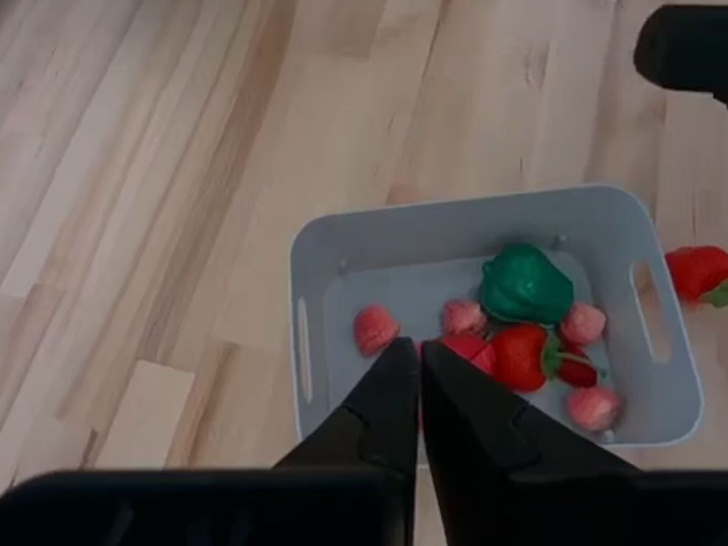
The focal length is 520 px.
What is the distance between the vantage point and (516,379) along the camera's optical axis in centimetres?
30.0

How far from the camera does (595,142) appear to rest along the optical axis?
0.387 m

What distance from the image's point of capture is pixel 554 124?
394 millimetres

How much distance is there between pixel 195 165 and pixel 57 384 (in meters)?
0.181

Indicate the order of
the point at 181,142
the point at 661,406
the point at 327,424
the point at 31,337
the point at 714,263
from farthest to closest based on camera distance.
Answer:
the point at 181,142
the point at 31,337
the point at 714,263
the point at 661,406
the point at 327,424

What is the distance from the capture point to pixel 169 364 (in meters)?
0.346

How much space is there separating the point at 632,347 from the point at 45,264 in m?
0.400

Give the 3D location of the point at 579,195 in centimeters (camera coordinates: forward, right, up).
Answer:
(29.8, 12.4, 4.4)

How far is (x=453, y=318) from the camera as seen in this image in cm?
32.6

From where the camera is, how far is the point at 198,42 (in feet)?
1.438

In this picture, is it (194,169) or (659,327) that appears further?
(194,169)

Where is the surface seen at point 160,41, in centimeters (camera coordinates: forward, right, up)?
(44.1, -17.2, 19.6)

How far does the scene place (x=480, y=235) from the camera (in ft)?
1.084

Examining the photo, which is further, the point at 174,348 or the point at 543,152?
the point at 543,152

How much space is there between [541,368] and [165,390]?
237 millimetres

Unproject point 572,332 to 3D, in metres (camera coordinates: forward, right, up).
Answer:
(0.317, 0.128, -0.037)

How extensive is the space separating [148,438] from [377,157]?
250 millimetres

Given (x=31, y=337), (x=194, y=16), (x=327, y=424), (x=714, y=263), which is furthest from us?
(x=194, y=16)

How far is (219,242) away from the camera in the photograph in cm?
37.4

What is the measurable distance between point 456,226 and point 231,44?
0.262 metres

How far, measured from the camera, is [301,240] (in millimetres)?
288

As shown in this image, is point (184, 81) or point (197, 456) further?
point (184, 81)

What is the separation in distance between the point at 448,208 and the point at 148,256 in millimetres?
217
